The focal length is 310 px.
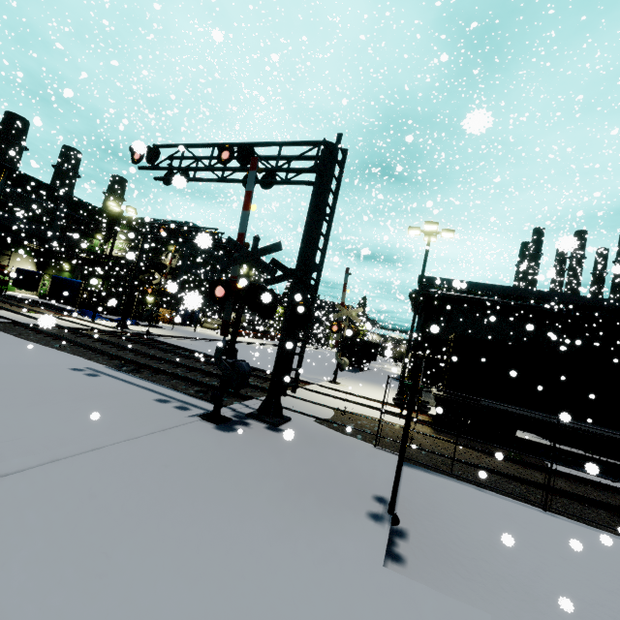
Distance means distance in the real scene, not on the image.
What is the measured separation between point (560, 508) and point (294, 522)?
709 centimetres

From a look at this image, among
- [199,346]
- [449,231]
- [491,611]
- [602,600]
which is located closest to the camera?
[491,611]

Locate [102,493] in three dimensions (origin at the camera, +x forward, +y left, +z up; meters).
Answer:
(4.34, 2.91, -2.57)

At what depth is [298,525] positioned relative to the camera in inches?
180

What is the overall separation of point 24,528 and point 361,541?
4189 mm

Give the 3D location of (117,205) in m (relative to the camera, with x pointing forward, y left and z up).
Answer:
(25.52, 15.83, 8.57)

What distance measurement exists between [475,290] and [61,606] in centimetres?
3179

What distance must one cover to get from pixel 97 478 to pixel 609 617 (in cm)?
787

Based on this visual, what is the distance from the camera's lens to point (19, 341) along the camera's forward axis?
543 inches

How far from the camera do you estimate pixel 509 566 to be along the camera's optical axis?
17.1 feet

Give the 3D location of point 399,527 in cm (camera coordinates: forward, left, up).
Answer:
(584, -169, -410)

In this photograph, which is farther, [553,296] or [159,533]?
[553,296]

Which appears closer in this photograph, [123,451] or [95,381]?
[123,451]

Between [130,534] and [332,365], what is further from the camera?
[332,365]

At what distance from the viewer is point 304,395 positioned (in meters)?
14.0

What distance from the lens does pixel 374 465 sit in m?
7.53

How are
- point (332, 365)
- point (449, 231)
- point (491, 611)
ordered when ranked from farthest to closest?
point (332, 365), point (449, 231), point (491, 611)

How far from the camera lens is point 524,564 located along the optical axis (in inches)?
209

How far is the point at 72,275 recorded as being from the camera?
40562 millimetres

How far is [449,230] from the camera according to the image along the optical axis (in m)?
16.8

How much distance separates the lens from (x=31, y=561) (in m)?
3.08

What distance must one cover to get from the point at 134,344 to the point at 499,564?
19.9 m

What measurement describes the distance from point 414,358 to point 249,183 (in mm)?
25561
